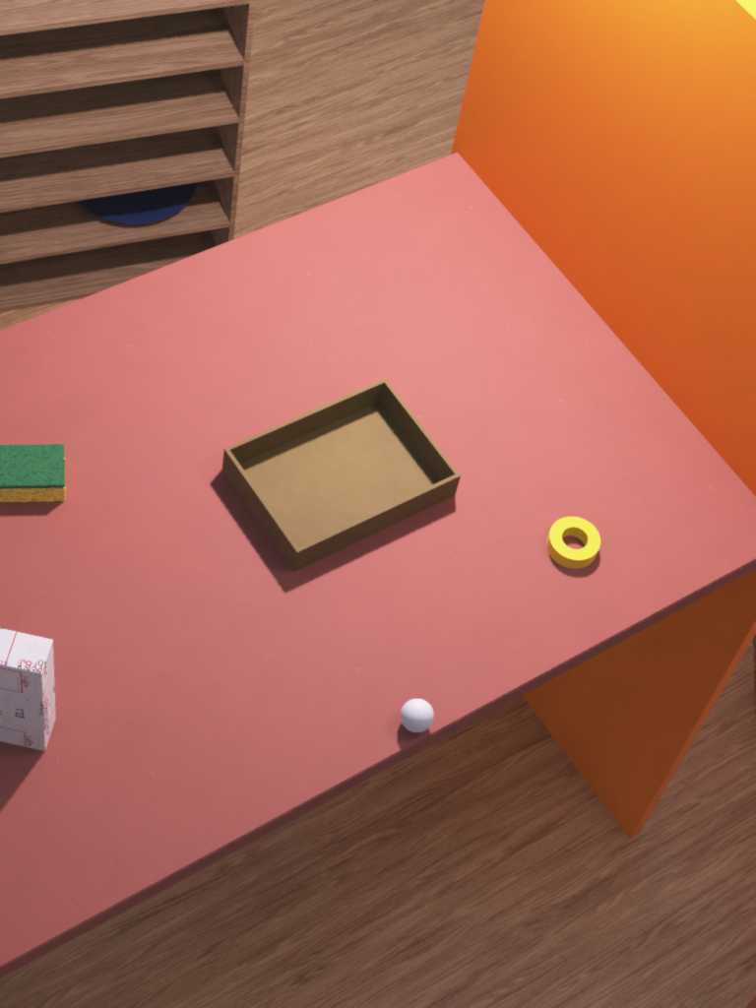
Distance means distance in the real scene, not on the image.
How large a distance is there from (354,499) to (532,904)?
949 mm

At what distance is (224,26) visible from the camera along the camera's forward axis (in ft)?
10.185

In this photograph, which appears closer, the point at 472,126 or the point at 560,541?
the point at 560,541

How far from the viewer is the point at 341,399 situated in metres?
2.225

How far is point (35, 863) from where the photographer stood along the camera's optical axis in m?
1.890

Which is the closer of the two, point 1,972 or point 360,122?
point 1,972

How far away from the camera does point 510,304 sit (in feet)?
7.875

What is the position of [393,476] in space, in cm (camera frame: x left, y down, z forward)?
(-1.8, -3.2, 221.8)

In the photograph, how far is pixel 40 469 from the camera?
2.122 m

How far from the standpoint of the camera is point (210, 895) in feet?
9.183

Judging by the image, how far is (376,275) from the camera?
7.873 feet

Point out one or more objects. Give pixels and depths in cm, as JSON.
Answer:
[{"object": "tray", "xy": [340, 473], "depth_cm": 221.0}]

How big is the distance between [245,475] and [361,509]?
146 millimetres

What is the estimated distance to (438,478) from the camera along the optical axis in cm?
222.4

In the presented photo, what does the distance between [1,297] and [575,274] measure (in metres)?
1.355

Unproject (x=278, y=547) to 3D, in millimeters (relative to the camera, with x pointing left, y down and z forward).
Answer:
(115, 51, 2140)

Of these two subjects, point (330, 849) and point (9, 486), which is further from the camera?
point (330, 849)

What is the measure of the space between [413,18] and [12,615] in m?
2.300
